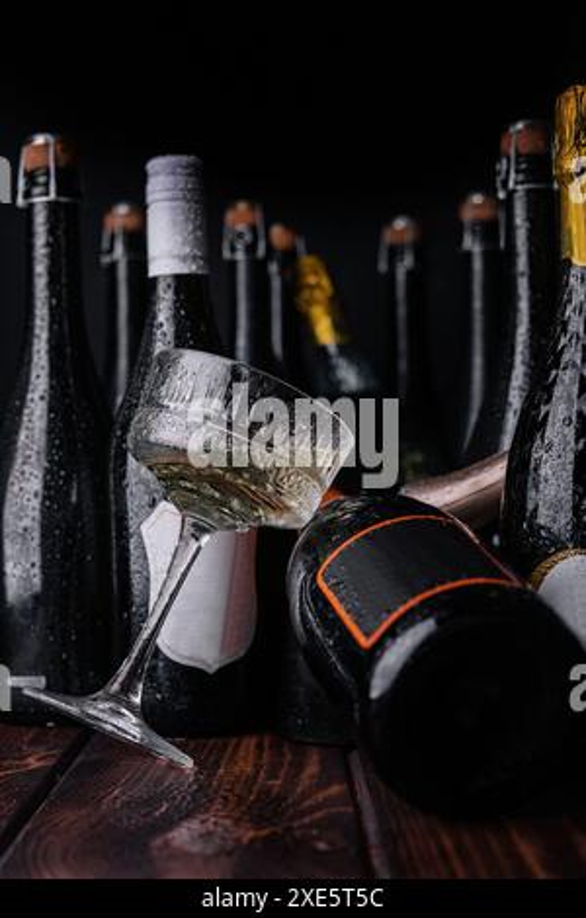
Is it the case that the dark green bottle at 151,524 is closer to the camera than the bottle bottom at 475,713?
no
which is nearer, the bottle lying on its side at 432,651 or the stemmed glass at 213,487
The bottle lying on its side is the nearer one.
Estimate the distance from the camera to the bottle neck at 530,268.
The camera is 940 mm from the bottle neck at 530,268.
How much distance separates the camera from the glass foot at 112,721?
About 761 mm.
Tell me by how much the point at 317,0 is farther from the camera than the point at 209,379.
The point at 317,0 is 339 mm farther back.
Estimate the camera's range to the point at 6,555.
Looks like 896 mm.
